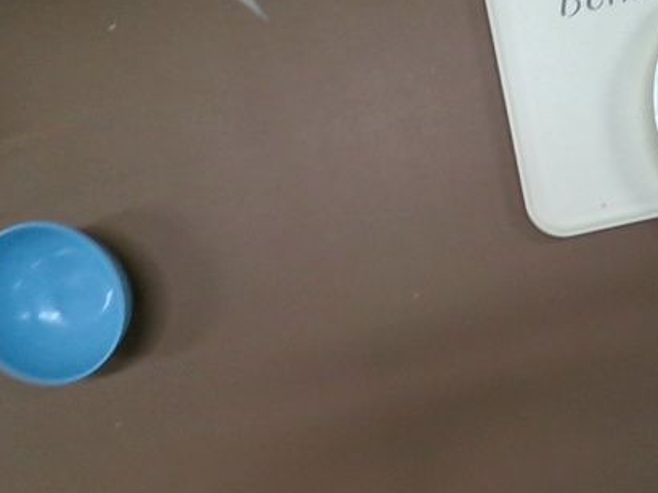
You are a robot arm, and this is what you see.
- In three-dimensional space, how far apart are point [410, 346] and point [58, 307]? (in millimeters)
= 315
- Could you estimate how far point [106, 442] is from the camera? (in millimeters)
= 594
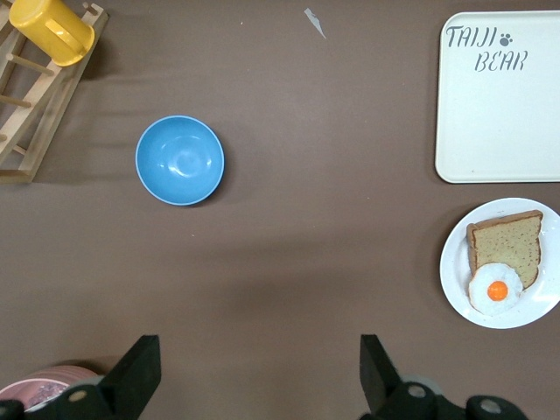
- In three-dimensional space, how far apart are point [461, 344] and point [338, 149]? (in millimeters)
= 411
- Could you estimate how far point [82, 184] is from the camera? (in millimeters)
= 566
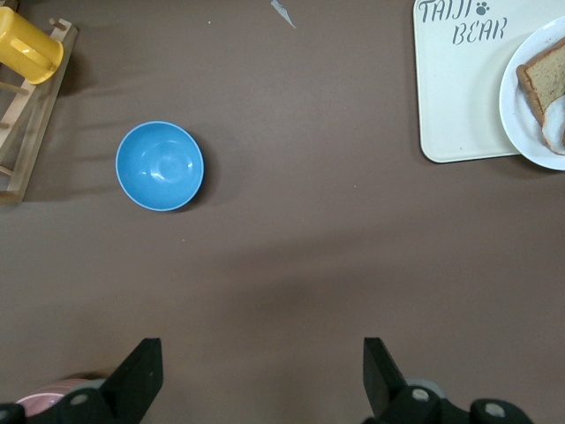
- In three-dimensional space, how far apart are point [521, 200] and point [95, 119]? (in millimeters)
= 709
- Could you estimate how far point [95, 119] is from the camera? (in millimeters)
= 559
